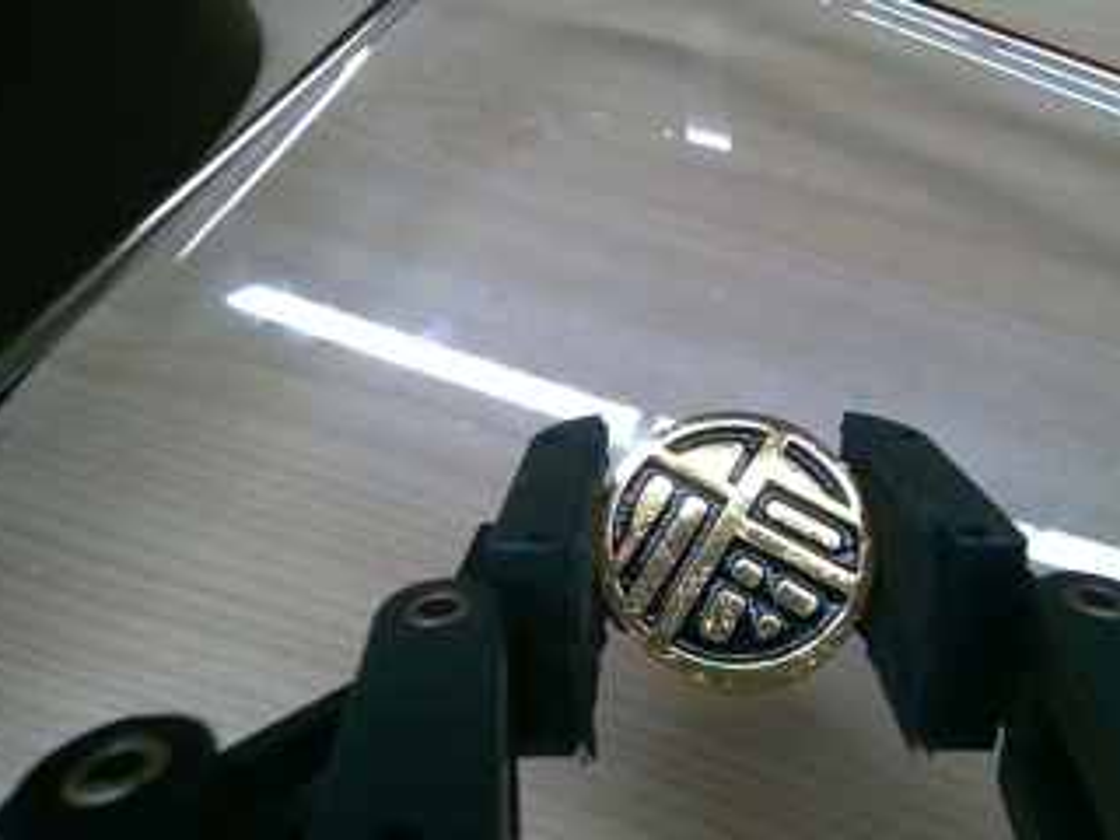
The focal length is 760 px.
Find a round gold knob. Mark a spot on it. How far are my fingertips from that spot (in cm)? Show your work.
Where the fingertips would meet: pixel (720, 464), depth ≈ 11.2 cm
Round gold knob: pixel (736, 551), depth ≈ 7.9 cm
Forward = object depth - fingertip depth = 7.9 - 11.2 = -3.3 cm
Right of the fingertips ≈ -0.1 cm
Down from the fingertips ≈ 0.7 cm
Distance = √(forward² + right² + down²) = √((-3.3)² + (-0.1)² + 0.7²) = 3.4 cm
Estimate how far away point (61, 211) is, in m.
0.153
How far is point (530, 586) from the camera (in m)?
0.070
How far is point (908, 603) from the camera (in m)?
0.075
